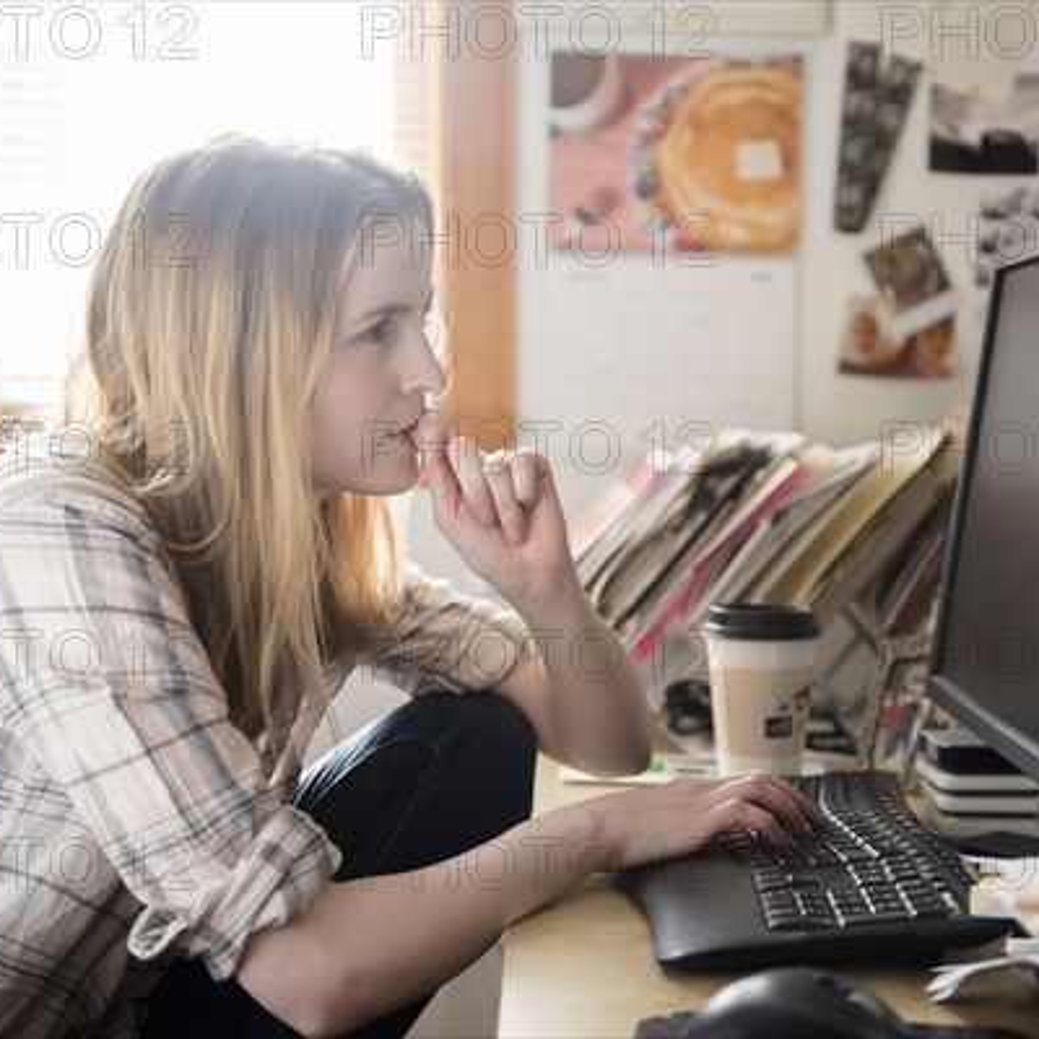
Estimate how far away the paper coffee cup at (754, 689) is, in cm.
149.3
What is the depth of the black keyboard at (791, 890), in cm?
104.0
